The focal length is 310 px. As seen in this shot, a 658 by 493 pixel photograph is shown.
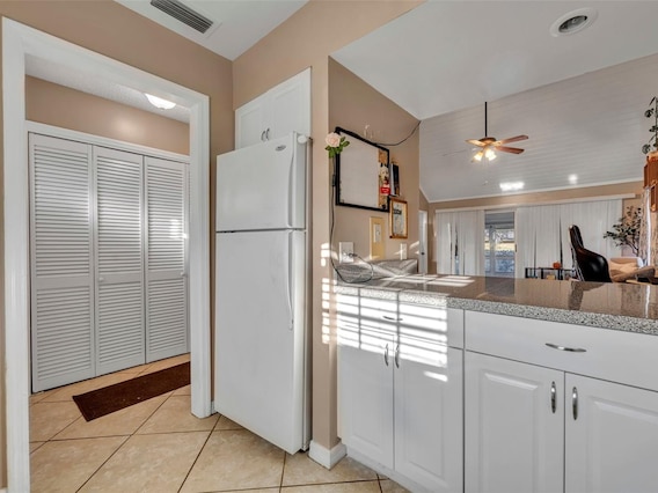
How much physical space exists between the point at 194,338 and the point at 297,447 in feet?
3.52

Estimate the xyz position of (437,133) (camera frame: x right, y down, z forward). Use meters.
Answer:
(2.10, -2.18, 5.88)

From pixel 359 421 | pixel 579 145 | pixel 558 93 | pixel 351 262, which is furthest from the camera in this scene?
pixel 579 145

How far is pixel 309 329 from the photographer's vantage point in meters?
1.83

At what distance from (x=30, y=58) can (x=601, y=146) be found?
25.4 feet

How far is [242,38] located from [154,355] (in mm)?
3049

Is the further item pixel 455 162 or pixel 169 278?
pixel 455 162

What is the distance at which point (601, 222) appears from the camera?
21.6ft

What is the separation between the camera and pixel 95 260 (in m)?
2.91

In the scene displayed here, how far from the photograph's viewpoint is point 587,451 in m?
1.00

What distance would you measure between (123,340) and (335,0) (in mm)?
3331

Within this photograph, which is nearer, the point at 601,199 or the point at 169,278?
the point at 169,278

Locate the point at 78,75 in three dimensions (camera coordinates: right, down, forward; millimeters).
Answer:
(-2027, -1385, 2612)

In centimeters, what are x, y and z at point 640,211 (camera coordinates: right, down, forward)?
(633, -72, 601)

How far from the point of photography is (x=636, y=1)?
4.37 feet

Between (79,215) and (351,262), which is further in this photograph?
(79,215)

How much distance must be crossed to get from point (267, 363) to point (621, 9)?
100.0 inches

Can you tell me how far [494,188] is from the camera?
297 inches

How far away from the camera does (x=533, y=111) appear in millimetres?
4855

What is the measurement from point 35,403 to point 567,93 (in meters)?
6.92

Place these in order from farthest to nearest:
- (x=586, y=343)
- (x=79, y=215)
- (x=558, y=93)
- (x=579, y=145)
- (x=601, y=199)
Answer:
(x=601, y=199) → (x=579, y=145) → (x=558, y=93) → (x=79, y=215) → (x=586, y=343)

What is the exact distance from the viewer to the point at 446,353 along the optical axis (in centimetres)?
131

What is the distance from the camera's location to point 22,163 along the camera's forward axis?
5.20 ft
